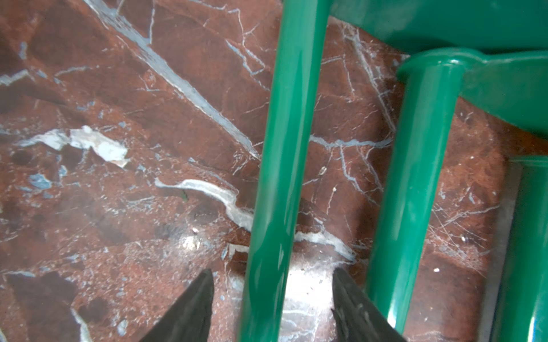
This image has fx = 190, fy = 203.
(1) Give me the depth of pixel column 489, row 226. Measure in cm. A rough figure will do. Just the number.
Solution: 13
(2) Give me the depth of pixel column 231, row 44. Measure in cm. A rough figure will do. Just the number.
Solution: 11
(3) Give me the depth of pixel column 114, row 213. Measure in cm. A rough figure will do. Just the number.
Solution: 11
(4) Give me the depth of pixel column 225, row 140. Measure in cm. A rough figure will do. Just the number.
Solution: 11
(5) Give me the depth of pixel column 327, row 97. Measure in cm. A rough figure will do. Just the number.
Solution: 11
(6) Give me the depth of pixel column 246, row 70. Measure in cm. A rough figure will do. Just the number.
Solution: 11
